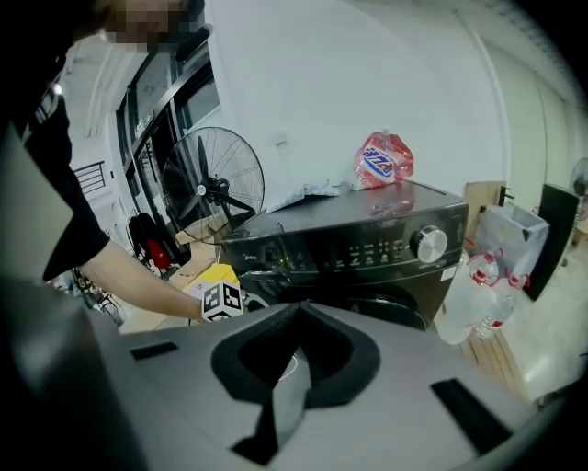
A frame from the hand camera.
The spot at pixel (395,164) has a depth from the camera of 15 inches.
The camera sees the red bag @ (384,157) at a depth of 15 inches.
The spot at pixel (274,184) has a depth from the camera of 40 inches.
Comparing the spot at pixel (211,225) with the spot at pixel (239,201), the object at greater depth is the spot at pixel (211,225).
The estimated depth of the spot at pixel (364,172) from the camera is 16 inches.
The depth at the spot at pixel (319,129) is 31 inches.
